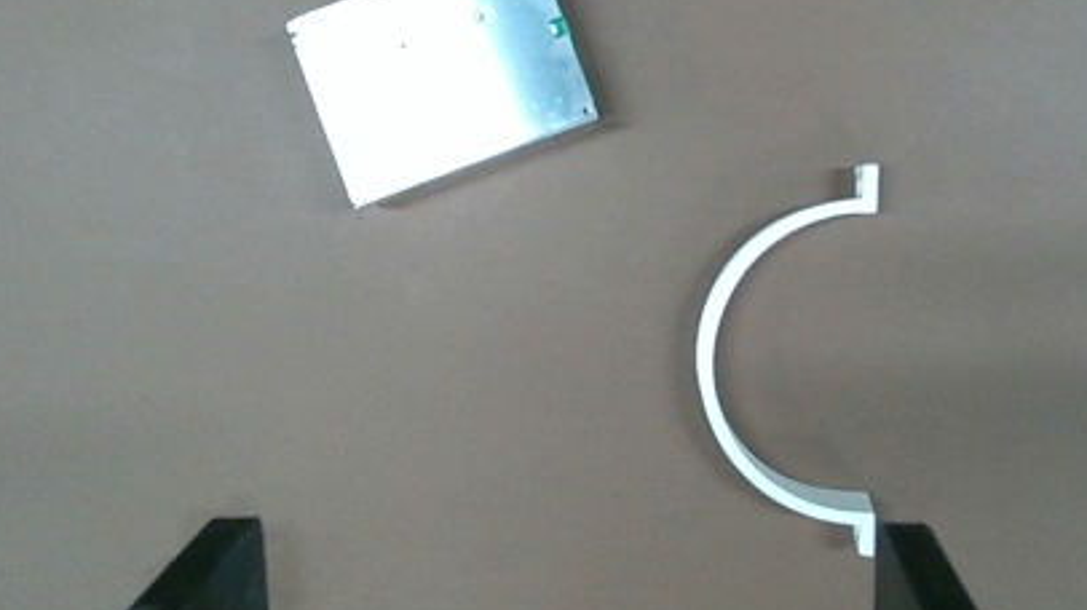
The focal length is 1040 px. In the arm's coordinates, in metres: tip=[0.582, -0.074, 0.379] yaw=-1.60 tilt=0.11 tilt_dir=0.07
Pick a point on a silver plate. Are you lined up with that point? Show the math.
Silver plate: at (440, 70)
Going straight down, the gripper lands at: (626, 322)
Error right in the picture ~ -0.089 m
Error up in the picture ~ 0.129 m
Picture right, in the arm's axes = (cos(yaw), sin(yaw)) = (cos(-1.60), sin(-1.60)) = (-0.029, -1.000)
Picture up, in the arm's axes = (-sin(yaw), cos(yaw)) = (1.000, -0.029)
Move = error right * picture right + error up * picture up = -0.089 * (-0.029, -1.000) + 0.129 * (1.000, -0.029) = (0.132, 0.085) m
Goal = tip + move = (0.582, -0.074) + (0.132, 0.085) = (0.714, 0.011) m
Length of the move = sqrt(0.132**2 + 0.085**2) = 0.157 m
Lined up (within 0.02 m)? 0.157 >= 0.02, so no
